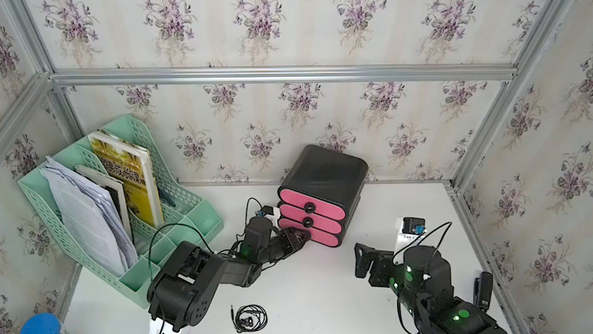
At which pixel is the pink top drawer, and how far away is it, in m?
(336, 210), 0.945 m
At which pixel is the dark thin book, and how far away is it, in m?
(115, 188), 0.929 m
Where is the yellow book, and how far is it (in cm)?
(132, 165), 94.0 cm
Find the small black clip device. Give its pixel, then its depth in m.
(486, 279), 0.961 m
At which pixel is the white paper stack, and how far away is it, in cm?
(95, 227), 87.4 cm
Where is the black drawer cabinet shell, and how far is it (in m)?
(335, 179), 1.016 m
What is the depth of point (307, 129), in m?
1.123
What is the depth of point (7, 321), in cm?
83.7
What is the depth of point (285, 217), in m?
1.059
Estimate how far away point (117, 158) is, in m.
0.951
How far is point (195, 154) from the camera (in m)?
1.186
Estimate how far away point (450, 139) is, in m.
1.149
